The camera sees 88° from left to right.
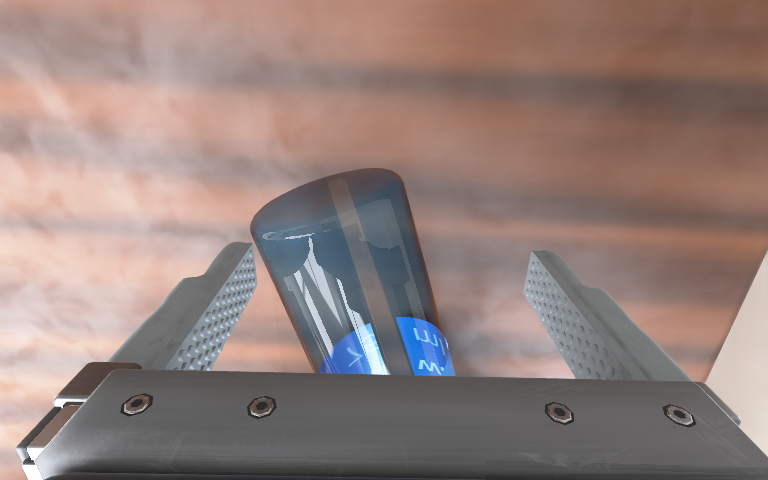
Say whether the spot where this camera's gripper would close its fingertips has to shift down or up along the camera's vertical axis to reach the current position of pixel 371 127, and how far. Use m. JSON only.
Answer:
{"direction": "up", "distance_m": 0.064}

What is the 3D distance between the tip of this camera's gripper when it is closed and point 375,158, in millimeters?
59

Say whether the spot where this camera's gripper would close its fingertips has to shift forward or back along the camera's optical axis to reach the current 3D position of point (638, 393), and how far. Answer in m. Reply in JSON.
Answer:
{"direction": "back", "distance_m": 0.090}

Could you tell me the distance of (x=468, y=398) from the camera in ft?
0.23

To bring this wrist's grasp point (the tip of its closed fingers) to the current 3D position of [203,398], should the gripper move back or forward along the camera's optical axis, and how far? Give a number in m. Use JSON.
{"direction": "back", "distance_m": 0.095}

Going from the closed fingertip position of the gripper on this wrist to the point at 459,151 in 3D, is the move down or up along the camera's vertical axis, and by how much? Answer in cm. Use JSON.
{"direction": "up", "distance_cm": 5.4}

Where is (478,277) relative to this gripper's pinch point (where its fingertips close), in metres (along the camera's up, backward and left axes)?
(-0.009, -0.056, -0.048)

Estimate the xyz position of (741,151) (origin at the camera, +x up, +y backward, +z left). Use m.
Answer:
(0.042, -0.190, -0.170)

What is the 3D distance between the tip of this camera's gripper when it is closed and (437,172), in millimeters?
59

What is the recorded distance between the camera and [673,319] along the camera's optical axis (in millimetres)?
231

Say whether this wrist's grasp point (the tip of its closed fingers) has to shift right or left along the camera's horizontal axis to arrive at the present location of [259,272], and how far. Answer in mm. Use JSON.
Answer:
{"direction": "left", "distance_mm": 71}

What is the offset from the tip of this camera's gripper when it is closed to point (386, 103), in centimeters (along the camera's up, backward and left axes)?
(7.3, -1.8, 0.2)

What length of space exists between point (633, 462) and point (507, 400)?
20 millimetres

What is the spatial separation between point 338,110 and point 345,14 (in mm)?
39

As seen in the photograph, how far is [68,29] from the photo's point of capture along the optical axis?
0.17 m

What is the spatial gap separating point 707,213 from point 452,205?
13.0 centimetres

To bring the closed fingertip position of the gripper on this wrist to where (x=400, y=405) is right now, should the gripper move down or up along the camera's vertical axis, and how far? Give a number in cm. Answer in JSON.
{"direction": "down", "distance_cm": 1.7}

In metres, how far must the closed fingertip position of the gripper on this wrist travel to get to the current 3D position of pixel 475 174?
0.07

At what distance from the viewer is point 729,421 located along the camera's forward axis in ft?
0.22

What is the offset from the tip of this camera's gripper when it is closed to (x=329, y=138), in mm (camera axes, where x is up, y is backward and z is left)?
(59, -25, 29)
